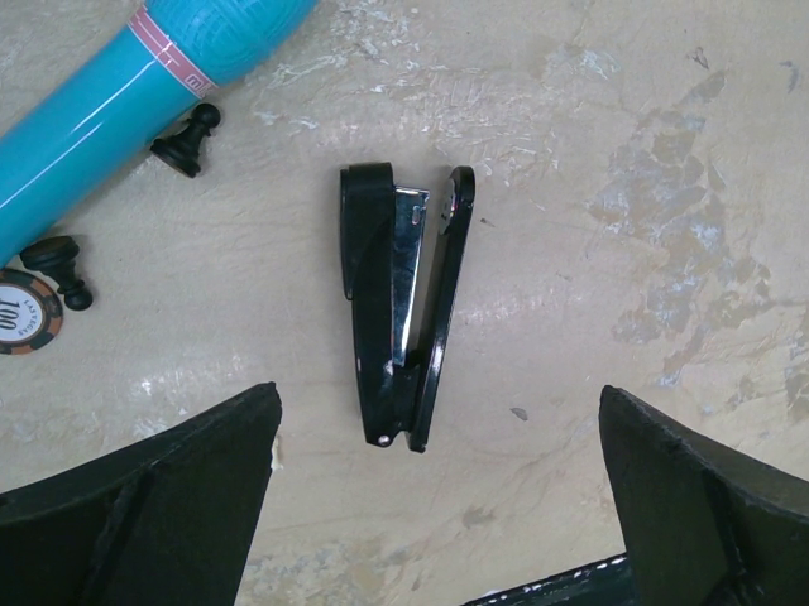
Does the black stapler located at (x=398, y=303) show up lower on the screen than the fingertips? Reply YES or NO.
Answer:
NO
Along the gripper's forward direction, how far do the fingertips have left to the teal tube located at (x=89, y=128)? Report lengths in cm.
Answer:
10.8 centimetres
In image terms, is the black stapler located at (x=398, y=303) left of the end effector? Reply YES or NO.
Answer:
YES
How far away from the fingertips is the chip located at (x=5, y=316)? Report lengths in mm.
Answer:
221 millimetres
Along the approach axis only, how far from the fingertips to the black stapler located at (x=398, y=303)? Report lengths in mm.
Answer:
104 millimetres
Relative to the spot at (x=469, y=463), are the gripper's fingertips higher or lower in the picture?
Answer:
higher
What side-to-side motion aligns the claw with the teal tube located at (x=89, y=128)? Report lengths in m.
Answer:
0.137 metres to the left
